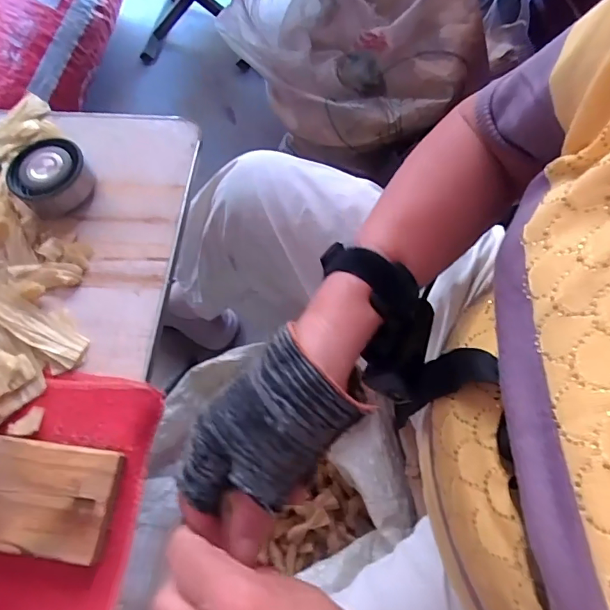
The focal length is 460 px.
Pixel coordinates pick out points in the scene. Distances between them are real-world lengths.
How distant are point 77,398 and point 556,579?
30.1 centimetres

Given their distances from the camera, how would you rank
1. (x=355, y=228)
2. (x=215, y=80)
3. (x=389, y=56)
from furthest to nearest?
(x=215, y=80)
(x=389, y=56)
(x=355, y=228)

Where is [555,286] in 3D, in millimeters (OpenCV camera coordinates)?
(114, -11, 217)

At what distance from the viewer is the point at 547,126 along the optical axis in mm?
259

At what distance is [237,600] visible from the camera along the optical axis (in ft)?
0.739

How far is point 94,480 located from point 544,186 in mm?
330

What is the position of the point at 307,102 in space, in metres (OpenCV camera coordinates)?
(0.002, -0.324, 0.680)

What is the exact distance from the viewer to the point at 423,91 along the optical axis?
65.3cm

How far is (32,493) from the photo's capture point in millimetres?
318

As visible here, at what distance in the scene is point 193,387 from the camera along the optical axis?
573mm

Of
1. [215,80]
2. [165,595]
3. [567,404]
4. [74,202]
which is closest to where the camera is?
[567,404]

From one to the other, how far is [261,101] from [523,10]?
1.785 ft

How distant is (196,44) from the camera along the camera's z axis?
101.6 centimetres

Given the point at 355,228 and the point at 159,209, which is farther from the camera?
the point at 355,228

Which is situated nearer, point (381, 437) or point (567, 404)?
point (567, 404)

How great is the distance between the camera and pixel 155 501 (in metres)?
0.516

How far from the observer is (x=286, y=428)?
252mm

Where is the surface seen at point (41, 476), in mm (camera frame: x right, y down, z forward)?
(-170, 104, 320)

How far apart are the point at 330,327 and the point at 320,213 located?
8.21 inches

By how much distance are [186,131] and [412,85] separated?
0.399m

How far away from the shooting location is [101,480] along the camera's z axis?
0.319m

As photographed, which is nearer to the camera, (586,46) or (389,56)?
(586,46)

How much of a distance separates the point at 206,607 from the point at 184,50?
3.656 ft
